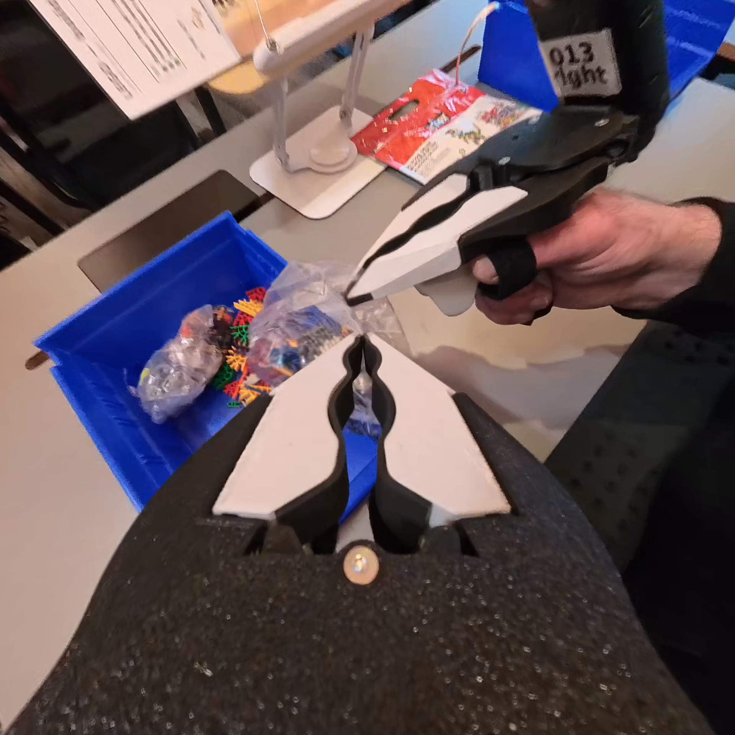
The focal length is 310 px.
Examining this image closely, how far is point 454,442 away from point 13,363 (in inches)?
21.51

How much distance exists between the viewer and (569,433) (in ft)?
1.055

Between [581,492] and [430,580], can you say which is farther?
[581,492]

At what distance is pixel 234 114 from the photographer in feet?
6.865

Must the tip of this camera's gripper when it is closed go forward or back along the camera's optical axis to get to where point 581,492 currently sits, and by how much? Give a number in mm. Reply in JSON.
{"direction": "forward", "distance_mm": 137}

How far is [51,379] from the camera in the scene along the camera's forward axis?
36.9 cm

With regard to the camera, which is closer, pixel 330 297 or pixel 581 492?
pixel 330 297

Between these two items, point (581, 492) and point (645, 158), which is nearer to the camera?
point (581, 492)

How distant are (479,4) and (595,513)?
967 millimetres

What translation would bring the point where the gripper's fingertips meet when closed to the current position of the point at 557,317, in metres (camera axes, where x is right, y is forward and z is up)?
(0.232, 0.224, 0.045)

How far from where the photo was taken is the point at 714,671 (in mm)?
191

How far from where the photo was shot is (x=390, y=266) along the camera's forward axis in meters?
0.165

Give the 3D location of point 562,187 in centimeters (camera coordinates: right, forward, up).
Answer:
(8.8, 13.9, 8.1)

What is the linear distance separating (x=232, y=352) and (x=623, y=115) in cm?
36.6

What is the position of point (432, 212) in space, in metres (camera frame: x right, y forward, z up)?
(0.038, 0.178, 0.090)

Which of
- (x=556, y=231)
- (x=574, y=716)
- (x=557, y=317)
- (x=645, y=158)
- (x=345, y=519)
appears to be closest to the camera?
(x=574, y=716)

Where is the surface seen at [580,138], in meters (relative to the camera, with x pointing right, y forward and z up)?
(0.102, 0.148, 0.110)

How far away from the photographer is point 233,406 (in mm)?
343

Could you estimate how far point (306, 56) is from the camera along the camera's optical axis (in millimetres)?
325

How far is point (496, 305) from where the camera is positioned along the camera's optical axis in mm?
219

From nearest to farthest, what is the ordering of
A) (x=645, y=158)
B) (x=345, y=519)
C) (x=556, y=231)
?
1. (x=556, y=231)
2. (x=345, y=519)
3. (x=645, y=158)

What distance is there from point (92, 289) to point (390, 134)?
49.5 centimetres

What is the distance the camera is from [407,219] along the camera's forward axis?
7.12 inches

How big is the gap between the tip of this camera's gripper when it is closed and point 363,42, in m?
0.473

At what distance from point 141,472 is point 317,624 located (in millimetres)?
267

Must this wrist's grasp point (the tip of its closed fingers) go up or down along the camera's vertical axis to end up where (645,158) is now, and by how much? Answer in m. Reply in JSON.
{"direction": "up", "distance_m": 0.303}

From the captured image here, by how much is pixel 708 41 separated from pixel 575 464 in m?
0.684
